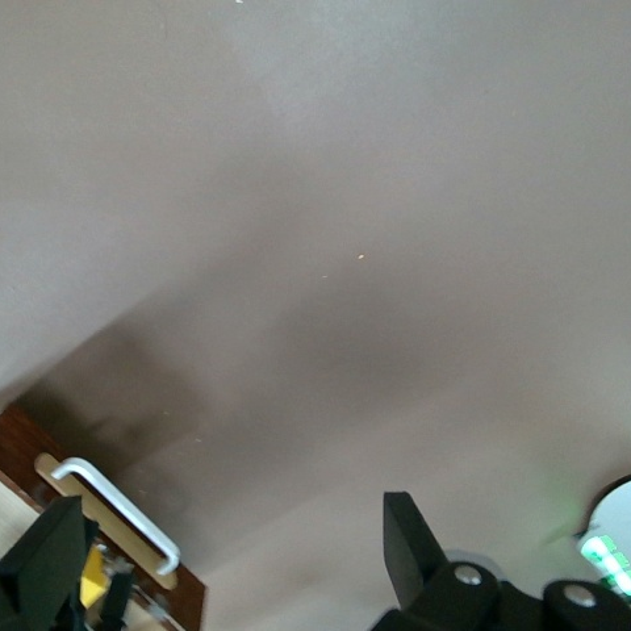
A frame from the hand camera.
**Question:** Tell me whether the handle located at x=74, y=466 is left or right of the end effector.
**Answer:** Left

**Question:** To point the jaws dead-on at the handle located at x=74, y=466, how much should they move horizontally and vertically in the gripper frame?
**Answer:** Left: 18.0 cm, down: 12.7 cm

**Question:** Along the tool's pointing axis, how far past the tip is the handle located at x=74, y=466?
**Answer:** 33.0 cm

